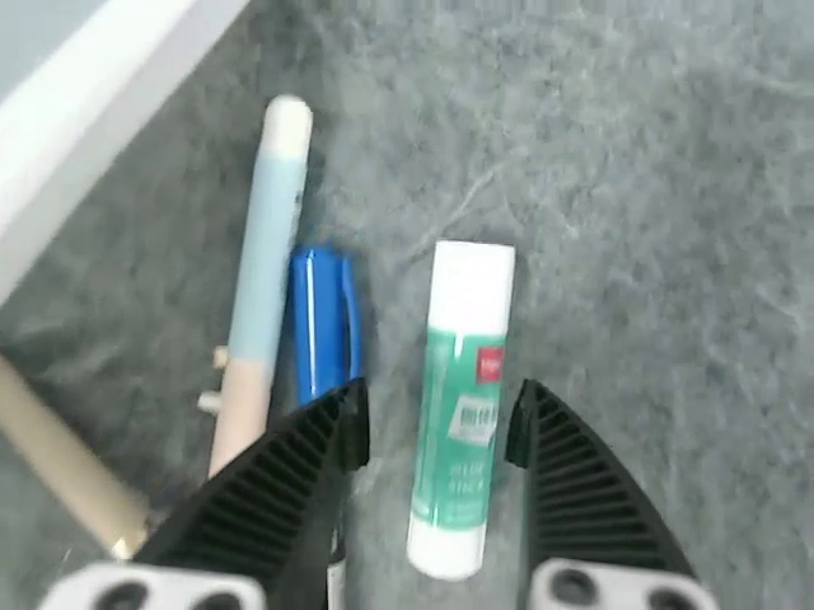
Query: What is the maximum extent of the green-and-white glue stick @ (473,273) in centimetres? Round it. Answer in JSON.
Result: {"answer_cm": 9}
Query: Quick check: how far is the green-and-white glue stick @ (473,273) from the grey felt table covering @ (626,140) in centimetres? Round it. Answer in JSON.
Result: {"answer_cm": 6}
